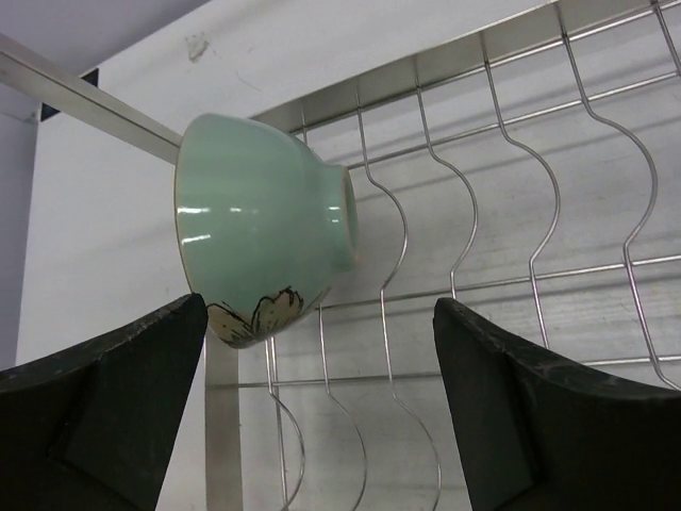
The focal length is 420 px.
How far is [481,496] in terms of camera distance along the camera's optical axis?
0.335 ft

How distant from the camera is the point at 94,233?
0.432 meters

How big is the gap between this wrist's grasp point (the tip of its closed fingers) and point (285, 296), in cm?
3.6

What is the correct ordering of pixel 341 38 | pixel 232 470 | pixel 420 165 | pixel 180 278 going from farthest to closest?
pixel 180 278, pixel 341 38, pixel 420 165, pixel 232 470

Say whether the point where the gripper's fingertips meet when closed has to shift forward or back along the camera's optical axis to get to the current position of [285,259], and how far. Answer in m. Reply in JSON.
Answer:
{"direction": "forward", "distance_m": 0.024}

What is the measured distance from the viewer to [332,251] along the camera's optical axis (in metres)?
0.189

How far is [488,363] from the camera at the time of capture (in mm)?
97

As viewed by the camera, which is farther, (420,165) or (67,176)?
(67,176)

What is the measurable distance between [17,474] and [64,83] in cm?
18.7

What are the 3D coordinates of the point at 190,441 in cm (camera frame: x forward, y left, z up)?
(32.6, 11.1, -14.3)

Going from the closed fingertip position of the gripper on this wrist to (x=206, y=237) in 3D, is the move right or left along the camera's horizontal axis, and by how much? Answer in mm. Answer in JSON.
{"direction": "left", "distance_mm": 43}

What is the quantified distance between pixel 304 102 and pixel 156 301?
9.02 inches

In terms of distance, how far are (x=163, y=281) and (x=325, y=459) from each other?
20.9 centimetres

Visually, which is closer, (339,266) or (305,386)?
(339,266)

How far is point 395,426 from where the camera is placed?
258 millimetres

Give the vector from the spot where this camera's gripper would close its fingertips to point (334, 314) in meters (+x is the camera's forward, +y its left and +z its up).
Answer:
(0.142, -0.007, -0.021)

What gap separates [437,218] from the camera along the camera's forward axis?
0.889 feet

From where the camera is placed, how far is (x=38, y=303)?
1.493ft

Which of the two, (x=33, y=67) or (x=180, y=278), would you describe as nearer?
(x=33, y=67)

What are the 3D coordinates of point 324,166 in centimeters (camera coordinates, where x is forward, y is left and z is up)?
(19.9, 0.4, 4.4)

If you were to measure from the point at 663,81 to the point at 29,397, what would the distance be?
307mm

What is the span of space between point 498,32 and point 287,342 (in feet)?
0.752

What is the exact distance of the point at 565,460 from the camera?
65mm

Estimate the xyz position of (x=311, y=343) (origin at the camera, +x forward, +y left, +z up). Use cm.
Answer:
(29.5, 1.5, -5.9)

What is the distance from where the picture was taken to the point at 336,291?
0.293 m

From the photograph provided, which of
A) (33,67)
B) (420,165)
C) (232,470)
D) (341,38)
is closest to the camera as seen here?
(33,67)

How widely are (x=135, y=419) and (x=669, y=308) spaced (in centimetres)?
24.4
